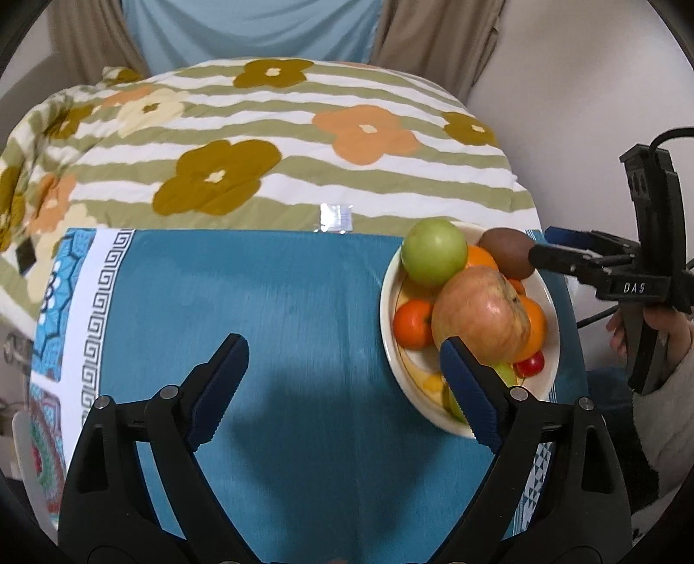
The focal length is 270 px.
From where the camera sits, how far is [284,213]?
0.48 meters

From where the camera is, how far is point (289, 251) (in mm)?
242

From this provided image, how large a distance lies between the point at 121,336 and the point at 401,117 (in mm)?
834

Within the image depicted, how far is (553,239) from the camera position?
221 millimetres

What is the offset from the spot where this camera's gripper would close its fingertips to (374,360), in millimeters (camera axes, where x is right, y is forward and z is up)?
(23, 74, -42)

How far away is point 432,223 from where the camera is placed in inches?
7.42

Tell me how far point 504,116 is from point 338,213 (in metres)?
0.92

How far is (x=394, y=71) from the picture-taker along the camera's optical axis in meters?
0.91

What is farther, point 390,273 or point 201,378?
point 390,273

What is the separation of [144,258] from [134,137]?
64.4 cm

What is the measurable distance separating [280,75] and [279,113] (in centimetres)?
27.5

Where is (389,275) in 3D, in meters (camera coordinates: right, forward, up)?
(0.034, 0.204, -0.007)

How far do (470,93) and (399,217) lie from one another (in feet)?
3.41

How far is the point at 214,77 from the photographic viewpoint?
709mm

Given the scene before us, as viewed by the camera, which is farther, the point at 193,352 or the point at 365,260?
the point at 365,260

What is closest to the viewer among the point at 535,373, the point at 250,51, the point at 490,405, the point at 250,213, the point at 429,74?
the point at 490,405

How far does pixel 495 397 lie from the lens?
0.07 meters

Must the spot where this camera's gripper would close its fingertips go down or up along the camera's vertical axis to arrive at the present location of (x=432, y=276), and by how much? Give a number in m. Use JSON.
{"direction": "up", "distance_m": 0.027}

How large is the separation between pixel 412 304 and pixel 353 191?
1.323 ft

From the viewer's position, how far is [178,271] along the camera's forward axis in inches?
8.35

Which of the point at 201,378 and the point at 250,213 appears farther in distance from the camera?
the point at 250,213

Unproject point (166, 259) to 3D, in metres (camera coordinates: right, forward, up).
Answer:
(-0.172, 0.215, 0.006)

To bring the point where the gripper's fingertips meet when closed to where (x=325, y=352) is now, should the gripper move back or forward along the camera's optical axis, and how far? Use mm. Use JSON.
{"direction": "forward", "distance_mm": 71}

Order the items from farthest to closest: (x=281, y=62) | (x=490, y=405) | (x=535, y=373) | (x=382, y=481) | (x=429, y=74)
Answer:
(x=429, y=74), (x=281, y=62), (x=535, y=373), (x=382, y=481), (x=490, y=405)

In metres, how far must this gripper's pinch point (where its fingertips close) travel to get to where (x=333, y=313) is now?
0.09

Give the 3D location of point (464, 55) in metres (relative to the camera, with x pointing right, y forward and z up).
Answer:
(0.574, 0.895, 1.016)

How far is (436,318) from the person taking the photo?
6.32 inches
